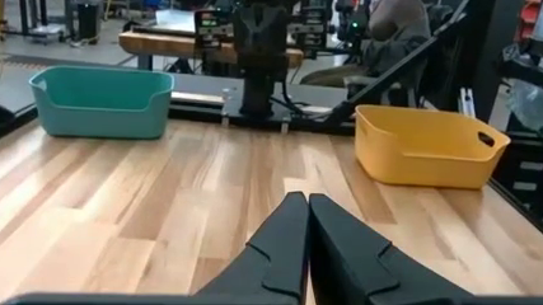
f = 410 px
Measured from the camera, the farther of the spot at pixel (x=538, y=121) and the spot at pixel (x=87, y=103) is the spot at pixel (x=538, y=121).
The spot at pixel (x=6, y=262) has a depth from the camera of 35.5 cm.
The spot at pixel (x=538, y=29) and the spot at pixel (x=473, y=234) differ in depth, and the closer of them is the spot at pixel (x=473, y=234).
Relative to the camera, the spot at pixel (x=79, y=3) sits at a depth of 502.0 cm.
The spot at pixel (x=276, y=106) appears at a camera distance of 80.2 cm.
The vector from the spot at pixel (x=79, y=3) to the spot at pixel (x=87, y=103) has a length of 507.8 cm.
